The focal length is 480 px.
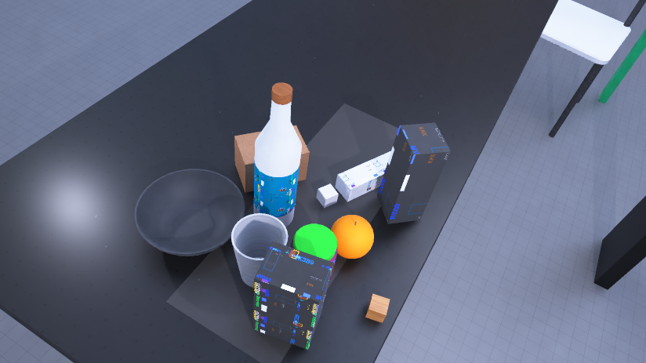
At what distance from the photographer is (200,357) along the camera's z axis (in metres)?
0.736

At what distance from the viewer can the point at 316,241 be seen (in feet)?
2.540

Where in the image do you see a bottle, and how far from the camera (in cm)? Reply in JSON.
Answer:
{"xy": [277, 160], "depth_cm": 76.0}

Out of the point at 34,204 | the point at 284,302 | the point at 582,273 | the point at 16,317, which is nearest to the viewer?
the point at 284,302

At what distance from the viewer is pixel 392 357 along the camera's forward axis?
1.556 meters

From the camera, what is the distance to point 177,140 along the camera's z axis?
1020 millimetres

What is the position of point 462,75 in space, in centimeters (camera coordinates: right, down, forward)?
(37.7, -28.5, 129.9)

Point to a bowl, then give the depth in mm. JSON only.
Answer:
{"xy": [189, 212], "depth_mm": 901}

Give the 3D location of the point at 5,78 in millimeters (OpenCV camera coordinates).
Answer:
(-1427, -462, 2186)

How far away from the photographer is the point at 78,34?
2.461 metres

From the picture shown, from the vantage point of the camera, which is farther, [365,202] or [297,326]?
[365,202]

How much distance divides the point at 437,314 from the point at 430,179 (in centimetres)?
96.1

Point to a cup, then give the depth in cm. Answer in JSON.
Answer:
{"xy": [255, 242], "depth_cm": 82.8}

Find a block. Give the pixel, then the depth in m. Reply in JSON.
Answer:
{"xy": [377, 308], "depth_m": 0.790}

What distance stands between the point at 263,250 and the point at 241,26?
29.10 inches

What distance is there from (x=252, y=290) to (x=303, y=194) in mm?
232

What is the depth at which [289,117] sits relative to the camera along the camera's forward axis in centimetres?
73.3

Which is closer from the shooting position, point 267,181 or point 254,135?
point 267,181

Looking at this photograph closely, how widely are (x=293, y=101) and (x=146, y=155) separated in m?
0.359

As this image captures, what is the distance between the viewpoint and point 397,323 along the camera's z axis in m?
1.636

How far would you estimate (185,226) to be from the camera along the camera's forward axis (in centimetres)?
87.9
